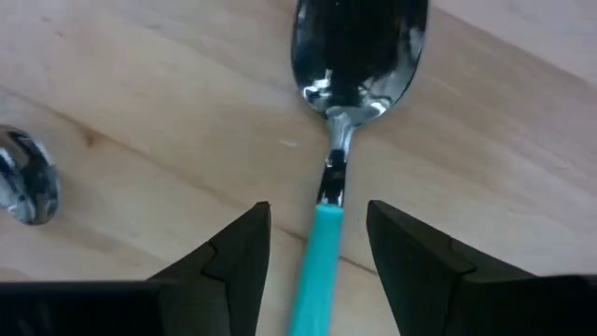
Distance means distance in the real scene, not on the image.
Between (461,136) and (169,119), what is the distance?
0.343 feet

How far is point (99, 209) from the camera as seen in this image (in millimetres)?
131

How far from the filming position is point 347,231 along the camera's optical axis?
12.0 centimetres

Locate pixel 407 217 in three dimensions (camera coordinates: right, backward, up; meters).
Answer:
(0.034, -0.094, -0.015)

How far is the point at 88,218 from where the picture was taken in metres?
0.133

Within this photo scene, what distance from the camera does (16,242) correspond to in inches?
5.63

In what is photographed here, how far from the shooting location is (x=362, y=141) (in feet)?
0.352

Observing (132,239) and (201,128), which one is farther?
(132,239)

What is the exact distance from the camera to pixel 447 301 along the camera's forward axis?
6.6cm

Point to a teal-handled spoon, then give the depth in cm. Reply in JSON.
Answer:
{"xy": [338, 140], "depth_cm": 10.4}

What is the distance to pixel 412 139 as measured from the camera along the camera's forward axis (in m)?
0.105

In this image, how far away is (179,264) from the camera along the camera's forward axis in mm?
64

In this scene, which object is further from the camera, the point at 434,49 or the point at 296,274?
the point at 296,274

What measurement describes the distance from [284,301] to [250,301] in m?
0.065

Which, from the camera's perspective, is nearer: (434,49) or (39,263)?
(434,49)

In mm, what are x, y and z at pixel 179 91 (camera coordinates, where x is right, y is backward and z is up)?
(-42, -109, 27)

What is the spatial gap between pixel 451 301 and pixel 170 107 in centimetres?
10.6

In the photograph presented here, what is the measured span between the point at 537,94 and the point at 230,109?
10.2 centimetres
